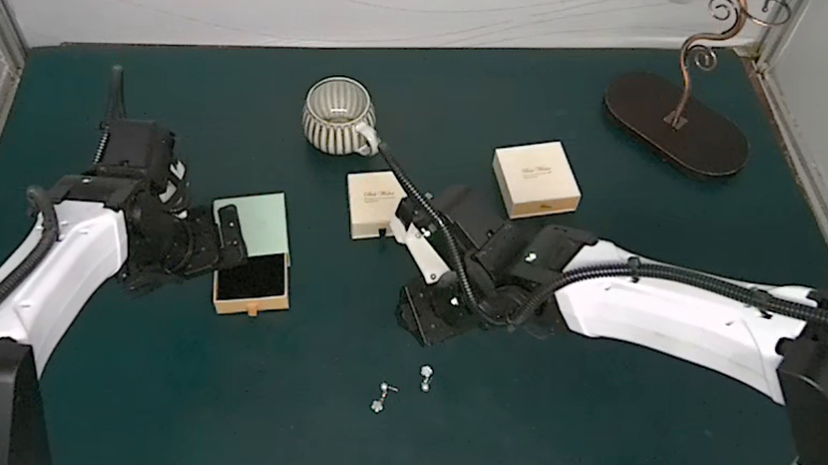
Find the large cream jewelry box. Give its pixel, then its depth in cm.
(535, 180), 104.7 cm
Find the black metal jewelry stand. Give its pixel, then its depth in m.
(655, 111), 1.136 m
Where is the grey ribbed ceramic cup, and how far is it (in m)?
(346, 124), 1.055 m
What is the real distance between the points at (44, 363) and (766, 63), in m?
1.18
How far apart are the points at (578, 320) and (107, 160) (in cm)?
43.9
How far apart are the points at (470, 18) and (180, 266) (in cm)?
63.7
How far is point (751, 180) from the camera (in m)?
1.10
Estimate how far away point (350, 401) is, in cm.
88.0
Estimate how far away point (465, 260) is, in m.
0.69
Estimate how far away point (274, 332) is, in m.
0.95
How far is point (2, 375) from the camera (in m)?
0.45
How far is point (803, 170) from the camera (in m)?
1.16
